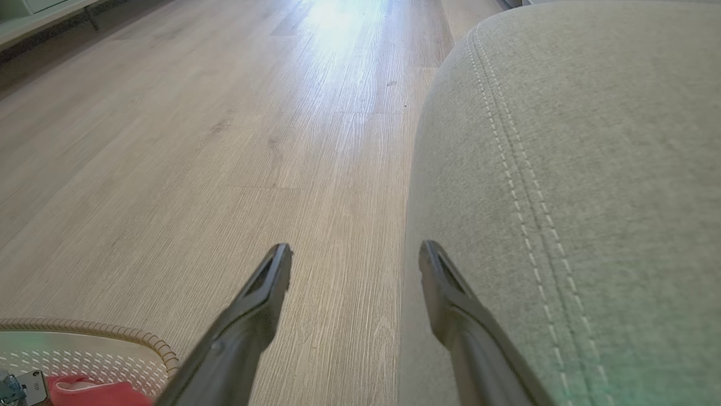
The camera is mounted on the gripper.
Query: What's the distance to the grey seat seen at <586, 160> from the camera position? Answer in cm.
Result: 12.0 cm.
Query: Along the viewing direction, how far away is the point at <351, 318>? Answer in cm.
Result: 44.9 cm.
